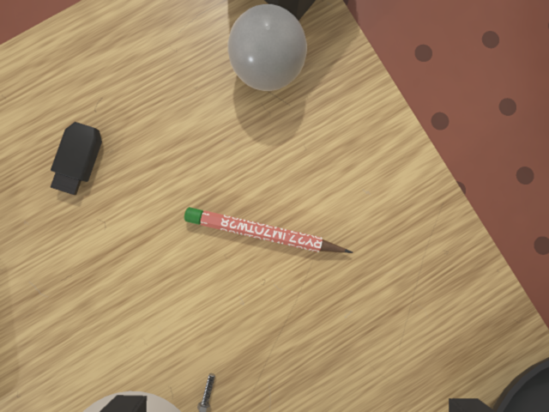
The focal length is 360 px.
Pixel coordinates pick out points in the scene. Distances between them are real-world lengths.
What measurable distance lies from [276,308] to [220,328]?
1.34 inches

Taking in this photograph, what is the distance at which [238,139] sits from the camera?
0.214 metres

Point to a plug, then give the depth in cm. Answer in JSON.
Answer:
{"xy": [75, 157], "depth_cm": 20.1}

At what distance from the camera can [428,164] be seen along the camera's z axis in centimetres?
21.6

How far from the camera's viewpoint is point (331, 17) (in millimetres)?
220

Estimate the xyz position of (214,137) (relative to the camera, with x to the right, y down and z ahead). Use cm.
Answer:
(-3.5, -4.0, 21.3)

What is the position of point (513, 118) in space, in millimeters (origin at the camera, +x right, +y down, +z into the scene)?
(146, -53, 220)

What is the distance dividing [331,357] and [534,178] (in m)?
0.163

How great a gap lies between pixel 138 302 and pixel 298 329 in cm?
9.4

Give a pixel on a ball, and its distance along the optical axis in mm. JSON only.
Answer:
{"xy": [267, 47], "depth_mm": 175}

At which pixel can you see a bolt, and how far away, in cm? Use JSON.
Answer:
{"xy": [207, 394], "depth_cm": 20.0}

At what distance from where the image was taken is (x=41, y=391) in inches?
7.97

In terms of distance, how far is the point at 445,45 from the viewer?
0.221m

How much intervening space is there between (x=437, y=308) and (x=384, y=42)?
0.163 meters

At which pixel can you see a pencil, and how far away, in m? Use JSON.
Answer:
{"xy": [261, 231], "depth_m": 0.203}

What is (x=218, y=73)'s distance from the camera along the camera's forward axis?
21.6 centimetres

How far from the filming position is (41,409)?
0.663ft

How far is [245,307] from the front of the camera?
0.683ft
